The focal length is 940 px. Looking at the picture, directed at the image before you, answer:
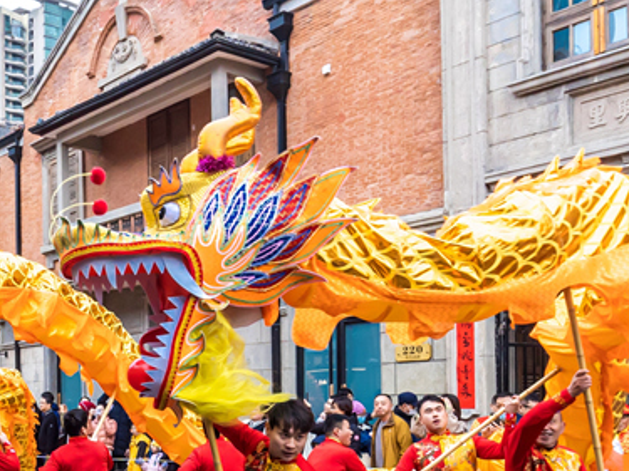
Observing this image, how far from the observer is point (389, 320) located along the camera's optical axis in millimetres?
6220

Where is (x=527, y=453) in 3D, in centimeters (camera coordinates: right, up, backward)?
(120, -124, -552)

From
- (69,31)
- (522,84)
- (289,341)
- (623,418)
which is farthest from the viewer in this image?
(69,31)

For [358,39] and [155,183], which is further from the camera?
[358,39]

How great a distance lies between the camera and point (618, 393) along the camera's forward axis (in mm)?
7078

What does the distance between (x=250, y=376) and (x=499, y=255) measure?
2017 mm

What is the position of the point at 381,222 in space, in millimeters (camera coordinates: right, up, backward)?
(414, 82, -6093)

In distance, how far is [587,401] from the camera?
570 cm

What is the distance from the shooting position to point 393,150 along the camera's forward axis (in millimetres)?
13364

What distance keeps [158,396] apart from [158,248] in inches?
30.4

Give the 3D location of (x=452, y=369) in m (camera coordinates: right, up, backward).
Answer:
(1.75, -1.74, -12.43)

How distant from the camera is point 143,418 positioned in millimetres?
7666

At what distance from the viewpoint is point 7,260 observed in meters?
7.34

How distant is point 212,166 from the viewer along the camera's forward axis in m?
5.44

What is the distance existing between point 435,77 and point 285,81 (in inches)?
109

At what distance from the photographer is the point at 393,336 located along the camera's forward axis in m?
6.92

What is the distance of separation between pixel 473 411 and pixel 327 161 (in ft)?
14.3

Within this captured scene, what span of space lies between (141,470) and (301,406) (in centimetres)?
818

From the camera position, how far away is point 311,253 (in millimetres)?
5411

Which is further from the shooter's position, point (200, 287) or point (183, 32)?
point (183, 32)

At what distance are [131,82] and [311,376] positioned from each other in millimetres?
5916

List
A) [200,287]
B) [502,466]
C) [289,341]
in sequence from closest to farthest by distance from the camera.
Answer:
[200,287] → [502,466] → [289,341]

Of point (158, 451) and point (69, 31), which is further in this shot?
point (69, 31)
